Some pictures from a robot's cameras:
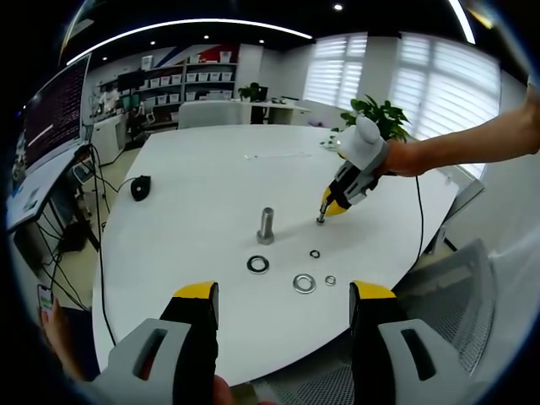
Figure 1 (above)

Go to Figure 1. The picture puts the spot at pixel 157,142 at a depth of 72.6 cm.
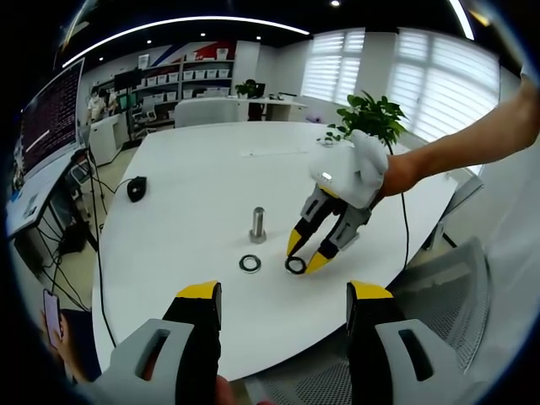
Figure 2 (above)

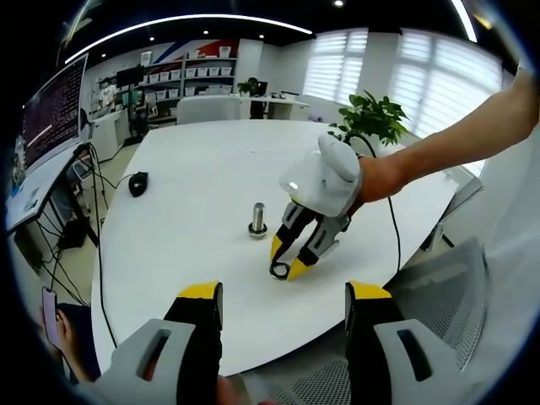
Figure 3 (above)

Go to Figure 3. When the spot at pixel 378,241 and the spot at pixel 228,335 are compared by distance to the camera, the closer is the spot at pixel 228,335.
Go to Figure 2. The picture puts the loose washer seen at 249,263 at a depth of 28.6 cm.
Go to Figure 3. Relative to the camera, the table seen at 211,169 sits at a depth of 51.1 cm.
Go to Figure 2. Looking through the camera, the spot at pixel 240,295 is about 23.8 cm away.
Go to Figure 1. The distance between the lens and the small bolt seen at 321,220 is 38.1 cm.
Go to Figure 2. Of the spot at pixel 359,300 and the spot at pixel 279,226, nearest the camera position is the spot at pixel 359,300.
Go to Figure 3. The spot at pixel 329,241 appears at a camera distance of 22.0 cm.
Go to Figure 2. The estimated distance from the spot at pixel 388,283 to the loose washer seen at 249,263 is 26.5 cm.
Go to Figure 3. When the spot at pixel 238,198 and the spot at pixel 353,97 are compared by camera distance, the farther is the spot at pixel 353,97.
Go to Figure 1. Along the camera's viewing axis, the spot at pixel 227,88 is 375.7 cm out.
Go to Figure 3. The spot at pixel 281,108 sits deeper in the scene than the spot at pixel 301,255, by 278.8 cm.
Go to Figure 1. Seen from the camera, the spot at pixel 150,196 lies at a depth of 38.0 cm.
